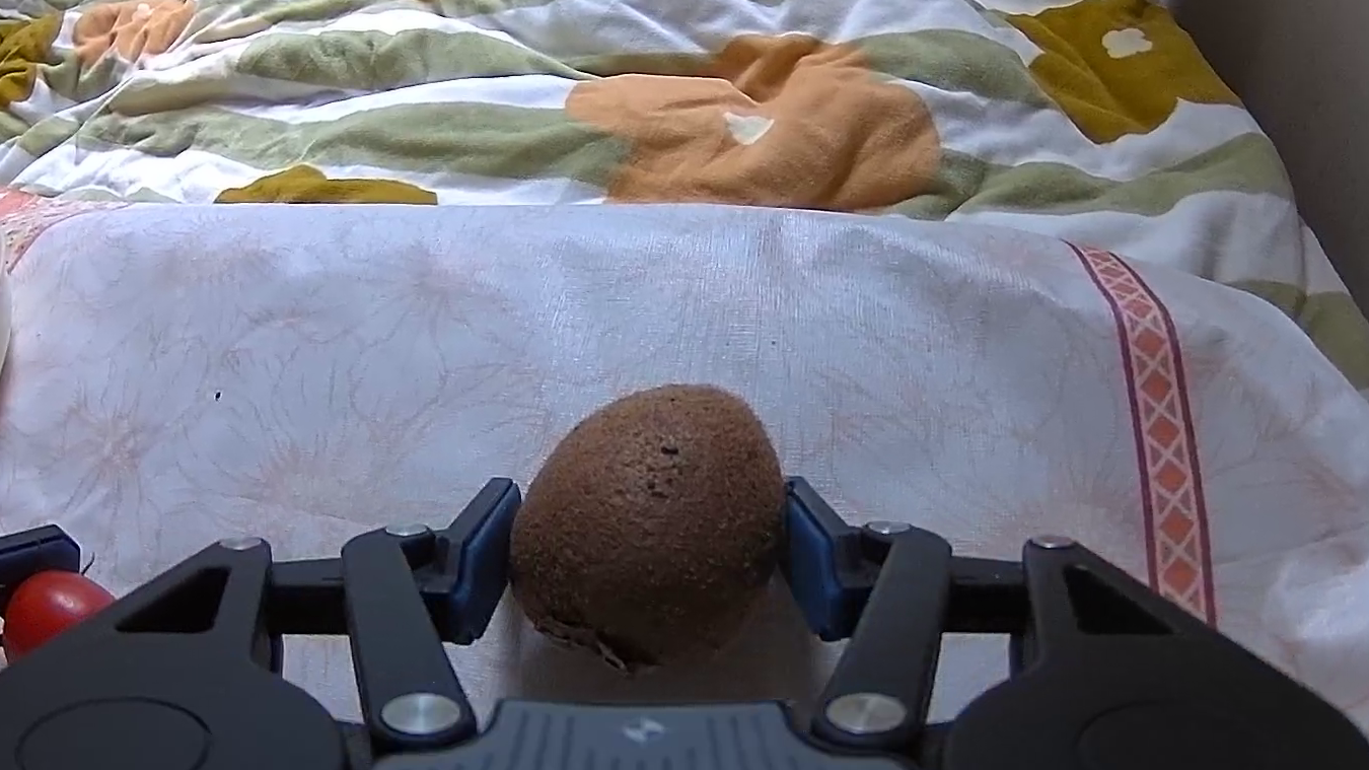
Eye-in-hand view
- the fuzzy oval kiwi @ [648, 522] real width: 4.2 cm
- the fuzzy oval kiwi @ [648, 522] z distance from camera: 11.2 cm
